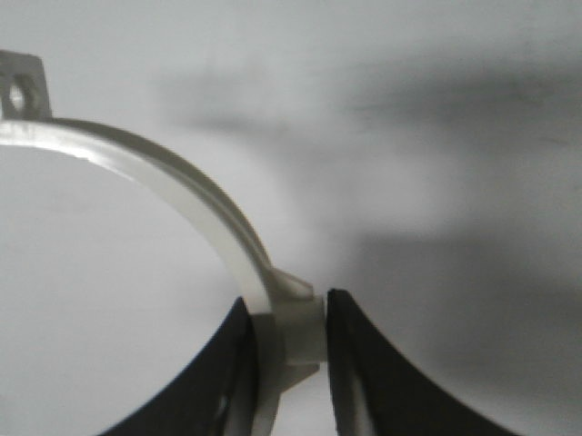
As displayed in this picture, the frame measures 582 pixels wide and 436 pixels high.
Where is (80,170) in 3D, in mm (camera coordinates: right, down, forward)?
(-86, -15, 186)

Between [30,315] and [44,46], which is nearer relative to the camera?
[44,46]

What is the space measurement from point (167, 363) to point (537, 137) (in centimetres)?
16.9

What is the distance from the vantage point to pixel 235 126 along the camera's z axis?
17.2cm

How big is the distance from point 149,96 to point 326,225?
0.086m

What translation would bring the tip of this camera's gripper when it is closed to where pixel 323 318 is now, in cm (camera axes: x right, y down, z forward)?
(0.5, -0.8, -1.9)

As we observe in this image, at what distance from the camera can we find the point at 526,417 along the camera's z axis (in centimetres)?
16.9

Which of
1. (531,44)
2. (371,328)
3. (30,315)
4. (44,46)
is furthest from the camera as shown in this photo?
(30,315)

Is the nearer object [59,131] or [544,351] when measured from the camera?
[59,131]

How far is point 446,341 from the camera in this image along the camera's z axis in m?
0.171

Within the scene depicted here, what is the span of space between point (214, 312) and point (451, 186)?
10.6cm

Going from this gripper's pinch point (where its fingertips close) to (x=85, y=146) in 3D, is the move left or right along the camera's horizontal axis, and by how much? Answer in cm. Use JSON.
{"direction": "left", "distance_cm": 4.6}

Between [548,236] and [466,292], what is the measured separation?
0.034 meters

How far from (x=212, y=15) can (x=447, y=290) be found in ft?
0.441

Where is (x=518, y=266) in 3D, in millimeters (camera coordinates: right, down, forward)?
(83, 21, 162)

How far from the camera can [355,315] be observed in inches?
3.91

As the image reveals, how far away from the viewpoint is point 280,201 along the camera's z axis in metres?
0.174

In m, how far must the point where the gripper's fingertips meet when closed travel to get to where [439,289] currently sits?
0.075

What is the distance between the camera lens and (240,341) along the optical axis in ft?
0.293

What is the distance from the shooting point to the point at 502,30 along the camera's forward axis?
0.151 meters

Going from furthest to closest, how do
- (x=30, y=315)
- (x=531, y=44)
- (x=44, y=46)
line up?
(x=30, y=315)
(x=44, y=46)
(x=531, y=44)

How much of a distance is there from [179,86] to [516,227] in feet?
0.443

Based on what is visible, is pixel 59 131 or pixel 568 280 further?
pixel 568 280

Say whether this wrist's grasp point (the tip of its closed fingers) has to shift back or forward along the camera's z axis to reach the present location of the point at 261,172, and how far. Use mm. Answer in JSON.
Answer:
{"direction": "forward", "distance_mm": 57}

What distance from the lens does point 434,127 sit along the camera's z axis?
6.30 inches

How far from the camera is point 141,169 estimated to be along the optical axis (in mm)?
97

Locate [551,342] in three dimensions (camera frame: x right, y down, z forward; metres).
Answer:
(0.095, 0.049, 0.163)
